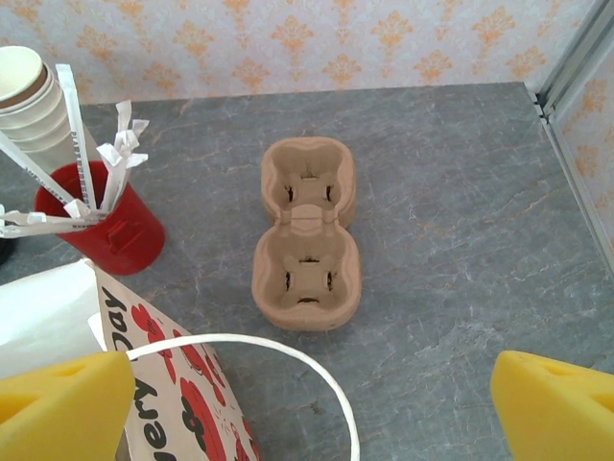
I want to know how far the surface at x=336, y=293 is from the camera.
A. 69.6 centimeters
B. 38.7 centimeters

B. 38.7 centimeters

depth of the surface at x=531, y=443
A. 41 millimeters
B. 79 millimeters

B. 79 millimeters

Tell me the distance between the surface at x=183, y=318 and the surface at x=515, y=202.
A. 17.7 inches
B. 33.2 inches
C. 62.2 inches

A. 17.7 inches

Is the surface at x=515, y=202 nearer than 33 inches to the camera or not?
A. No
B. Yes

B. Yes

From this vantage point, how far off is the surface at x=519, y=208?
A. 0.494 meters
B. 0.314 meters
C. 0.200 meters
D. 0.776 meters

A. 0.494 meters

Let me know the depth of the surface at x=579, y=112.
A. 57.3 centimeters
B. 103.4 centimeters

A. 57.3 centimeters

